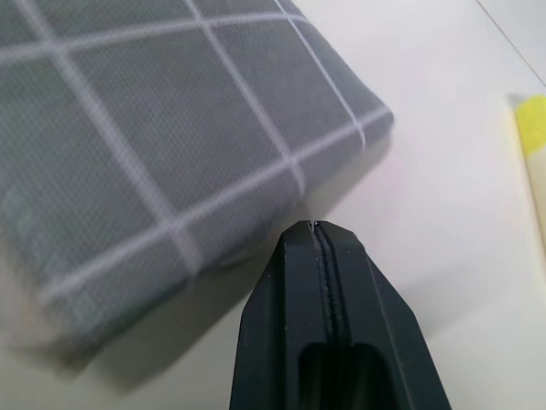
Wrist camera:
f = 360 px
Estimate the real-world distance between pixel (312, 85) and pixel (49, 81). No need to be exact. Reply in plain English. approx 6 centimeters
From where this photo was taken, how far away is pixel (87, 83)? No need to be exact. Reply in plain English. Close to 7 centimeters.
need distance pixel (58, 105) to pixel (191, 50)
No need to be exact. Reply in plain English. Estimated: 3 centimeters.
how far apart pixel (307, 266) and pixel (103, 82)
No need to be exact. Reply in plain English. Around 5 centimeters, point to point.
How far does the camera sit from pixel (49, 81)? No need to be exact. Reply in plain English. It's about 7 centimeters away.
